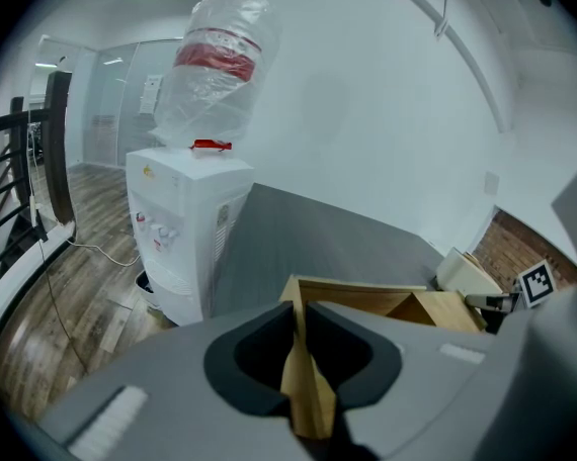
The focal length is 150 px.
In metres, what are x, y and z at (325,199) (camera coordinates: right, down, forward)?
(0.163, -0.138, 0.661)

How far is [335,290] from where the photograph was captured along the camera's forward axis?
0.457 feet

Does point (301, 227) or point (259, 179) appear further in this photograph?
point (259, 179)

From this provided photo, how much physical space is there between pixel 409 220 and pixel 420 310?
87.2cm

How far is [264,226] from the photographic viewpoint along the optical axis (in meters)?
0.35

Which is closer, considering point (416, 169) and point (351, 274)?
point (351, 274)

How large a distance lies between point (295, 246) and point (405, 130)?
73.0 cm

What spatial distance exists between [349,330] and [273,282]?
0.556 ft

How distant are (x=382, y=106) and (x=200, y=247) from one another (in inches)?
31.90

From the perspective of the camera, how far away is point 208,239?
36.8 centimetres

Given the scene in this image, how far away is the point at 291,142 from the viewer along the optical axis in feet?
1.72

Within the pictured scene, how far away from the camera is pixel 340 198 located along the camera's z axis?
0.67 metres

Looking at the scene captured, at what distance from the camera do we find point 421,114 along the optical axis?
0.46 m

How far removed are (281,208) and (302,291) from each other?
35.3cm

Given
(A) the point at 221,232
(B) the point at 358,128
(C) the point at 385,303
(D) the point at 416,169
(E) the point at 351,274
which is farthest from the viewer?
(D) the point at 416,169

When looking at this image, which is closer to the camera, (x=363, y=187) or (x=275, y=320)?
(x=275, y=320)

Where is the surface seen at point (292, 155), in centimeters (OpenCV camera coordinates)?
(1.1, -28.8, 54.9)

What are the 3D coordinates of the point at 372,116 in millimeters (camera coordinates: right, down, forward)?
(330, -462, 481)

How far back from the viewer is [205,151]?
1.037ft

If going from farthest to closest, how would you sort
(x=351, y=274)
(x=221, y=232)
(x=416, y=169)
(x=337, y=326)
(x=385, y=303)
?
(x=416, y=169)
(x=221, y=232)
(x=351, y=274)
(x=385, y=303)
(x=337, y=326)

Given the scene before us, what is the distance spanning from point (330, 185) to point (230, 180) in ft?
1.39

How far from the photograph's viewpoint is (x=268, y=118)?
471 millimetres

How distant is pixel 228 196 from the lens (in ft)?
1.29
